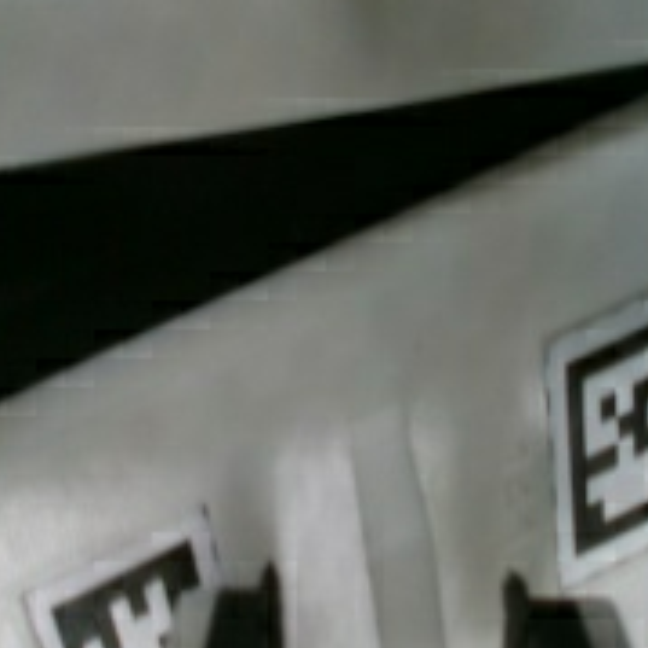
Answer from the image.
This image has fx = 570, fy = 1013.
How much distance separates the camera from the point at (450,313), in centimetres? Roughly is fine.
Around 8 centimetres
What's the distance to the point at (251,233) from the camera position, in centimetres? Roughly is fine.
Around 8 centimetres
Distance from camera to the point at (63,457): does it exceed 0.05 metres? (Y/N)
Y
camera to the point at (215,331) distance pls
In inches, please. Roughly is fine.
Around 3 inches
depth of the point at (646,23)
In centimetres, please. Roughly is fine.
Around 7 centimetres
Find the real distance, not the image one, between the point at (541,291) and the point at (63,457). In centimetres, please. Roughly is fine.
Around 7 centimetres
